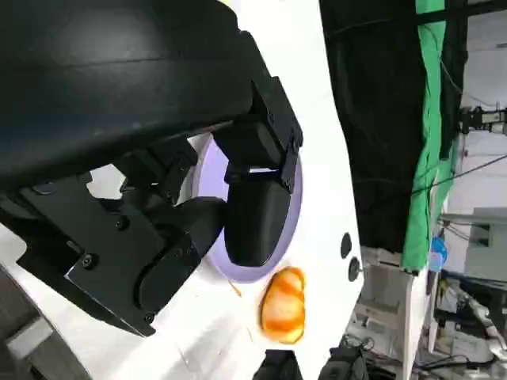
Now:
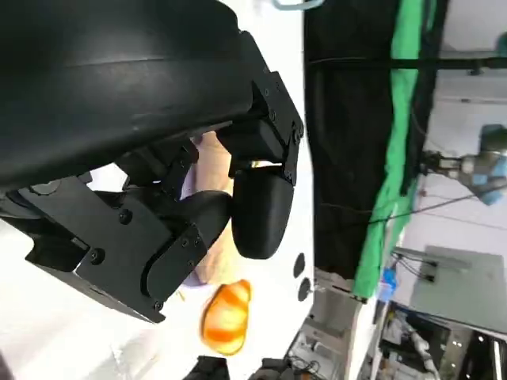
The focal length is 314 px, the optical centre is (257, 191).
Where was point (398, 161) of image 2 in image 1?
[434, 124]
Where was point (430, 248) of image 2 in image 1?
[479, 211]
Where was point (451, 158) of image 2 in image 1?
[493, 111]
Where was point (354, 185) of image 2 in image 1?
[391, 156]
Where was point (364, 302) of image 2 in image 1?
[416, 274]
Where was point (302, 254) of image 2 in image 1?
[347, 234]
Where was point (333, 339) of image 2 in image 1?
[386, 314]
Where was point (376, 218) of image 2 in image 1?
[418, 186]
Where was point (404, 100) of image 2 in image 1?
[434, 57]
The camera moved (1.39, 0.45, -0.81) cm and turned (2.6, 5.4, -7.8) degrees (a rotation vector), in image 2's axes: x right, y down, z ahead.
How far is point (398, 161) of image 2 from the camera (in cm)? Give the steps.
Same point in image 1: (434, 124)
Lens distortion: small
Without the rotation = (434, 124) rotated by (-2.6, -5.4, 7.8) degrees = (402, 163)
Shift in x = 402 - 398 = 4 px, too small to triangulate
Estimated depth ≈ 95.4 cm
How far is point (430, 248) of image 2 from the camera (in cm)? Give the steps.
Same point in image 1: (479, 211)
Lens distortion: small
Without the rotation = (479, 211) rotated by (-2.6, -5.4, 7.8) degrees = (433, 250)
Shift in x = 433 - 430 = 3 px, too small to triangulate
Estimated depth ≈ 144.9 cm
